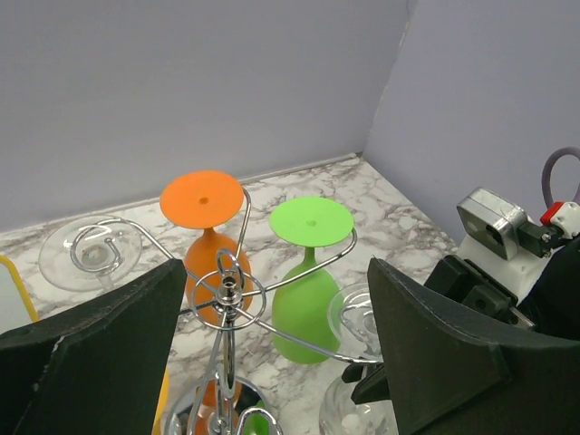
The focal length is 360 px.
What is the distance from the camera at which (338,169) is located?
1.004 meters

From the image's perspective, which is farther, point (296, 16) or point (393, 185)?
point (393, 185)

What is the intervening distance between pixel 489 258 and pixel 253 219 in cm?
58.7

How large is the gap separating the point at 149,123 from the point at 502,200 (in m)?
0.623

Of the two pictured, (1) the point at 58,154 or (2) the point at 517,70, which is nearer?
(1) the point at 58,154

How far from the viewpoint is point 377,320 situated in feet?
0.448

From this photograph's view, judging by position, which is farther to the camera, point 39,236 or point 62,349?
point 39,236

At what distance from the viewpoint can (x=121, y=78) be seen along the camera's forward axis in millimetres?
589

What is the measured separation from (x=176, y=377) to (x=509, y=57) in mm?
832

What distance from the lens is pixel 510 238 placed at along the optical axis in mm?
237

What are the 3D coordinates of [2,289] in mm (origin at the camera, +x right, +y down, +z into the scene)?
(-295, 69, 357)

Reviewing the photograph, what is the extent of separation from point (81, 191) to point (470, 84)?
0.844 m

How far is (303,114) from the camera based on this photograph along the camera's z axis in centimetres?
86.7

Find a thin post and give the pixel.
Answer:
(227, 290)

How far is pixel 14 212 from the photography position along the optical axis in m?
0.650

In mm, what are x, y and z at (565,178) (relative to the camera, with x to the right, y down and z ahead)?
(517, -82, 667)

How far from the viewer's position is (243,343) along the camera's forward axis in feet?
1.916

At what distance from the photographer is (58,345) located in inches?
2.70
